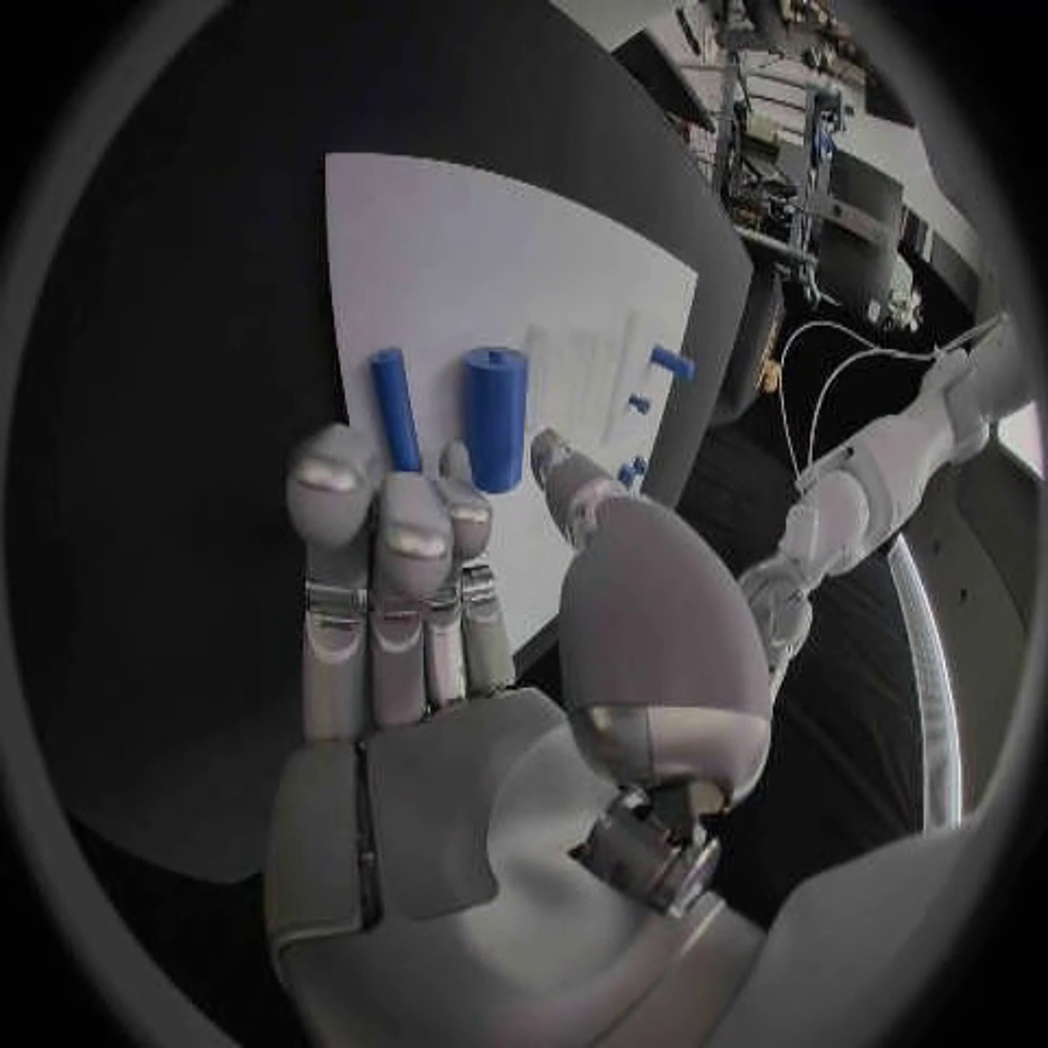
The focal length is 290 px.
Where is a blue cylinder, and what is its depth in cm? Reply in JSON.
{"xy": [496, 380], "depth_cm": 13.2}
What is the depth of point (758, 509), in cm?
144.2
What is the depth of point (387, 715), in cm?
8.3
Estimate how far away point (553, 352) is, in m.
0.186
